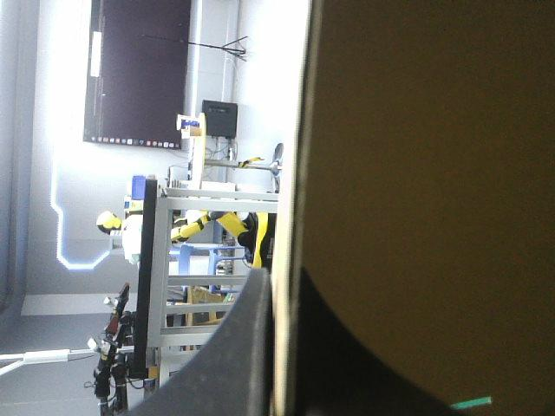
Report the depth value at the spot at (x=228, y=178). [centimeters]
668.1 centimeters

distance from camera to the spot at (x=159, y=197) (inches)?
71.3 inches

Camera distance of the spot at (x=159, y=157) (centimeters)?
678.4 centimeters

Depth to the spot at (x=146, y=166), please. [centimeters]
677.1 centimeters

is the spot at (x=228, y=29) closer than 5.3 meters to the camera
No

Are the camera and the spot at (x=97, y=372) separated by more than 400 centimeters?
No

